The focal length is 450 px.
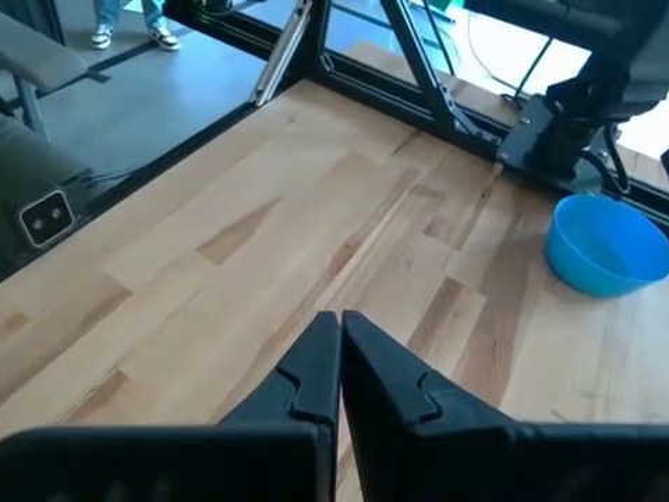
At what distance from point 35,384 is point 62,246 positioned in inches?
5.39

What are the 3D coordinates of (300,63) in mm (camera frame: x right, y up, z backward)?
(-50, 270, -652)

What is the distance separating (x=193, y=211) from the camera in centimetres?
46.0

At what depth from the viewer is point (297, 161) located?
21.48 inches

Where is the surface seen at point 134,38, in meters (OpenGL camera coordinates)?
(-1.056, 1.123, -2.311)

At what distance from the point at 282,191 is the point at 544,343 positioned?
0.302m

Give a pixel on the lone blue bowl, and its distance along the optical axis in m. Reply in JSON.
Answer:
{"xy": [605, 244], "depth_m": 0.525}

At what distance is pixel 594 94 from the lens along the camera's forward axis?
1.655 feet

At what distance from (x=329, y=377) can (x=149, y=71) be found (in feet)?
7.877

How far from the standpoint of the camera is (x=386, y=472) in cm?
7.0

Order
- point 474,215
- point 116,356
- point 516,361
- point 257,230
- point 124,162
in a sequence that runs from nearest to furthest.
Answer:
point 116,356
point 516,361
point 257,230
point 474,215
point 124,162

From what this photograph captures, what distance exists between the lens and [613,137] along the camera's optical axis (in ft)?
1.851

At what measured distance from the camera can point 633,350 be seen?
0.446 m

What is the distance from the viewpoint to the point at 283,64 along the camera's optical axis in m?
0.614

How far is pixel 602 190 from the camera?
58.5cm

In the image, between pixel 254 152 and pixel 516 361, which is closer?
pixel 516 361

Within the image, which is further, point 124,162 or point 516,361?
point 124,162

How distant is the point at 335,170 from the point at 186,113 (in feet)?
5.289
